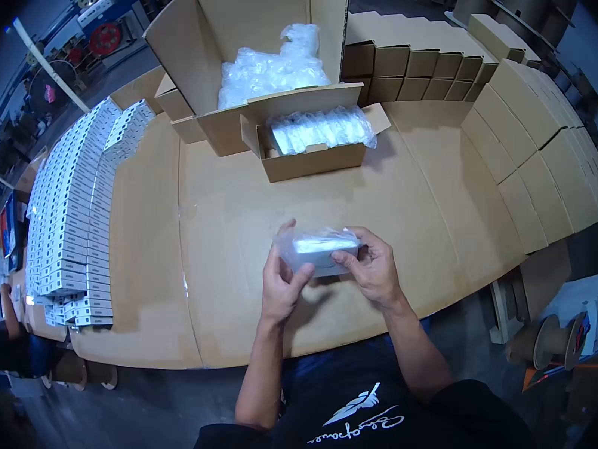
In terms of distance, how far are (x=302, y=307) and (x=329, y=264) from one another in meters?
0.13

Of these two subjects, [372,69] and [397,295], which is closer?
[397,295]

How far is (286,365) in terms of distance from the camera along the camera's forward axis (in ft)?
1.44

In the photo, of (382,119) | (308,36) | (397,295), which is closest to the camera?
(397,295)

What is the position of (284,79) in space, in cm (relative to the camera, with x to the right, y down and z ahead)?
(-3.8, -36.6, 50.1)

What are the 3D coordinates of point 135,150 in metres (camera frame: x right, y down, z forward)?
(-0.532, -0.238, 0.583)

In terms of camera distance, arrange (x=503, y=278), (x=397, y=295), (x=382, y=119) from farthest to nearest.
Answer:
(x=503, y=278), (x=382, y=119), (x=397, y=295)

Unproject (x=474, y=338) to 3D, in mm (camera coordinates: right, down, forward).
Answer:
(1109, 725, 1010)

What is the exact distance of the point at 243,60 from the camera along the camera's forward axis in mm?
515

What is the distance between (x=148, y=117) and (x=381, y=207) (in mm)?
776

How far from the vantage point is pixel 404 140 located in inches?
21.01

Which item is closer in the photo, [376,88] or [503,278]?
[376,88]

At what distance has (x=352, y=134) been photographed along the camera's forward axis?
16.51 inches

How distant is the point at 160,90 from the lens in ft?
1.29

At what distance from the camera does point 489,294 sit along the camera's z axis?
980mm

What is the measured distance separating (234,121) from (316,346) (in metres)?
0.47

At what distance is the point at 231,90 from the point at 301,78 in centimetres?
18.3

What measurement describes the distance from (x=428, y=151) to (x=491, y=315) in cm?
124.6

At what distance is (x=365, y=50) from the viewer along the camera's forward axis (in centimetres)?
39.1

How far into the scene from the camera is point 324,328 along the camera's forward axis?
40.3cm

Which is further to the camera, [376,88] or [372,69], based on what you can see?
[376,88]

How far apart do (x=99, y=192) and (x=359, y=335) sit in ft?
2.56

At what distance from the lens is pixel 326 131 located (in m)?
0.43
